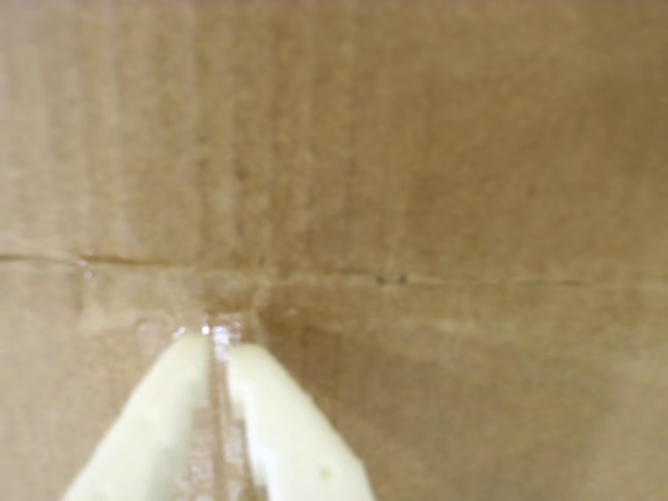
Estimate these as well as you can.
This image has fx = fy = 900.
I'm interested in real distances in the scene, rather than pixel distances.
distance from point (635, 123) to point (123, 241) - 5.0 cm
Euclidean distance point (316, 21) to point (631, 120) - 3.1 cm
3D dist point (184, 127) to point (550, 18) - 3.5 cm
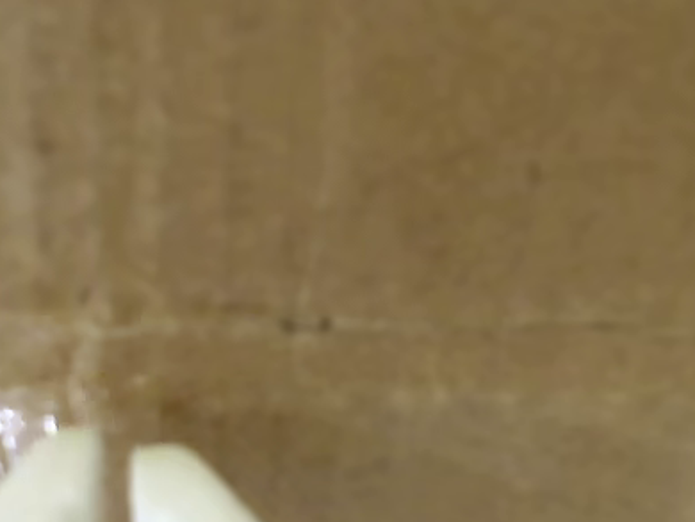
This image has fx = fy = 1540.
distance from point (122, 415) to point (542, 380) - 2.6 cm
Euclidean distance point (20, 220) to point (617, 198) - 3.5 cm
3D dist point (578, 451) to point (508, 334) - 1.0 cm
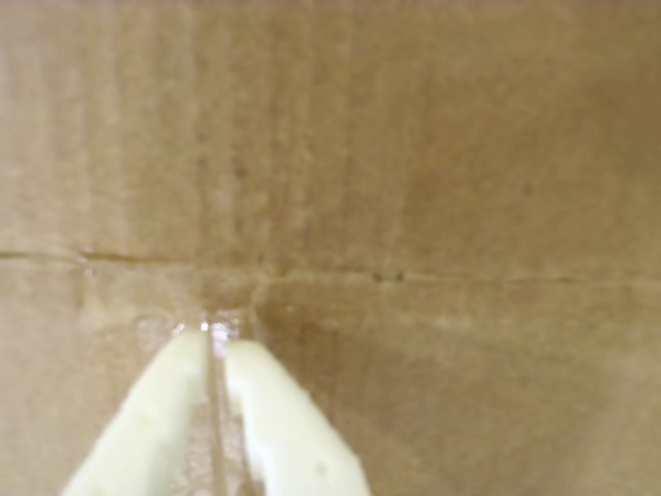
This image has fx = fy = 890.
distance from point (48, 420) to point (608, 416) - 6.2 cm
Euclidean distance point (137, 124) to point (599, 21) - 4.4 cm
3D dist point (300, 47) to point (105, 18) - 1.8 cm
